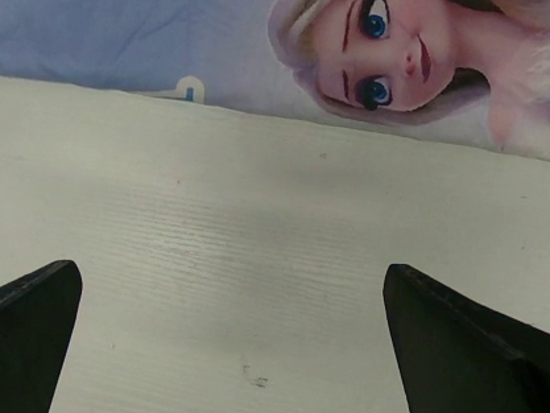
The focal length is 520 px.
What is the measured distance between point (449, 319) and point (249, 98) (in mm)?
171

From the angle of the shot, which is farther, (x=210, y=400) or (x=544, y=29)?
(x=210, y=400)

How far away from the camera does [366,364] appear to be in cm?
28.4

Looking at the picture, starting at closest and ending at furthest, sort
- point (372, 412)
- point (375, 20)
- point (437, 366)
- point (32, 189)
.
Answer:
point (437, 366) → point (375, 20) → point (32, 189) → point (372, 412)

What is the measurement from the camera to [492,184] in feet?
0.864

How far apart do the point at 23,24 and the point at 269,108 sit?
12.8cm

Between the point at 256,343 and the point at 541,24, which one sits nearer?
the point at 541,24

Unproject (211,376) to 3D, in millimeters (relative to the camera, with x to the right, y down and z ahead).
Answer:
(-36, 96, 287)

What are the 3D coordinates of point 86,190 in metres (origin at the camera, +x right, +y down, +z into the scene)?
(-0.100, -0.008, 0.267)

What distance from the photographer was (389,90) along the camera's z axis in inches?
9.68

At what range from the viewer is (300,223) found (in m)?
0.269

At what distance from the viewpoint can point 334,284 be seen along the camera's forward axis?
275mm

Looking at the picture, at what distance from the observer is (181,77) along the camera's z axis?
248mm

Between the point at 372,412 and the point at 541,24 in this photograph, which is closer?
the point at 541,24

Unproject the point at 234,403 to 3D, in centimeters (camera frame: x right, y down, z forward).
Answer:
(-2.3, 11.2, 29.0)

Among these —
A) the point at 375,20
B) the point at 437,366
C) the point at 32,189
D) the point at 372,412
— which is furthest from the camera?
the point at 372,412

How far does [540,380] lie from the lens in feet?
0.236

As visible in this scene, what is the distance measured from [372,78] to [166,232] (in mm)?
129

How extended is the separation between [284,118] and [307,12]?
50 mm

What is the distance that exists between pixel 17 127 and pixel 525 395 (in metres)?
0.261

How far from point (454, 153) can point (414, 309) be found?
0.511 feet

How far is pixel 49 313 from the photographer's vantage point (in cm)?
12.6

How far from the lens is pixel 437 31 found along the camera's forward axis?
9.60 inches
